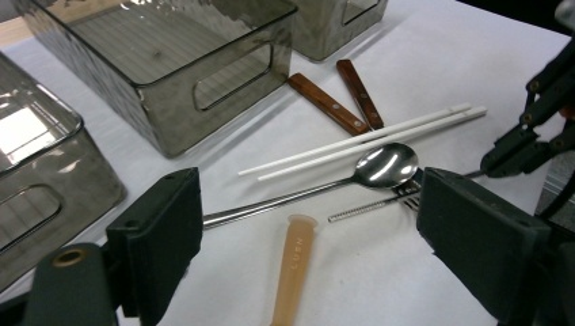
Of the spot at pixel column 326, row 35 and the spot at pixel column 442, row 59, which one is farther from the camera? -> The spot at pixel column 442, row 59.
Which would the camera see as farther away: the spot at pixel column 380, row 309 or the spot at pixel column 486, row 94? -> The spot at pixel column 486, row 94.
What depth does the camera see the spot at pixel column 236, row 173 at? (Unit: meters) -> ~0.237 m.
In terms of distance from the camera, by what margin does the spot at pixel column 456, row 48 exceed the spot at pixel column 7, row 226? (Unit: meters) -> ~0.176 m.
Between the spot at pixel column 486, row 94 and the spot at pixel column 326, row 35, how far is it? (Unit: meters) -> ~0.186 m.
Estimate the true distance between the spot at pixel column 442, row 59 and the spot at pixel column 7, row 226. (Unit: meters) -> ~0.438 m.
